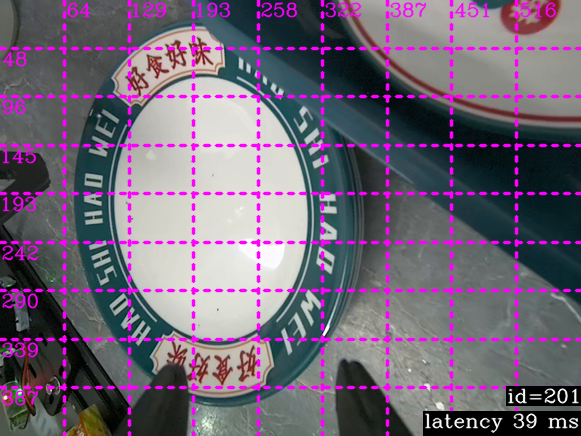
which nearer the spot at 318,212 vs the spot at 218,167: spot at 318,212
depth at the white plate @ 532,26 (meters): 0.136
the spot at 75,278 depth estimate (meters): 0.311
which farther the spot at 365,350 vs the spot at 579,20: spot at 365,350
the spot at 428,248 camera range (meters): 0.180
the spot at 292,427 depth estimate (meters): 0.226
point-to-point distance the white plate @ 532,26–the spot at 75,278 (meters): 0.355
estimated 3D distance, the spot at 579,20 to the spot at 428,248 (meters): 0.101
